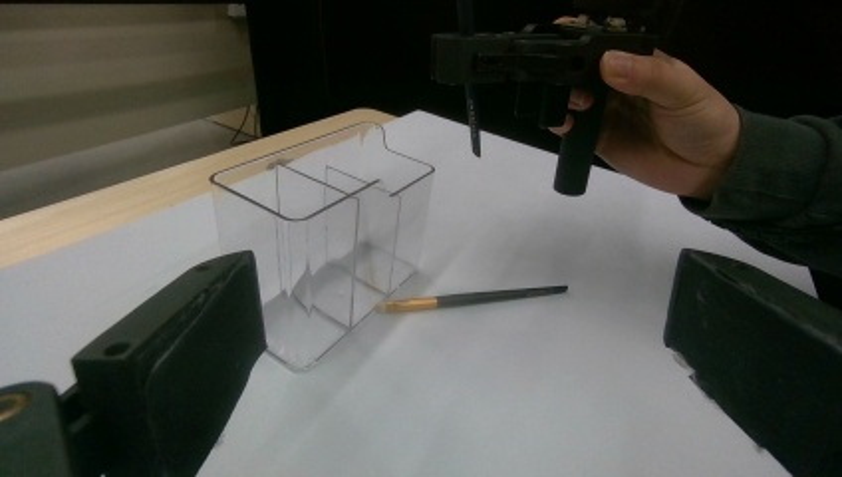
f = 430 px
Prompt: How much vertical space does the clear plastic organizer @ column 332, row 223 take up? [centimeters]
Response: 10.0 cm

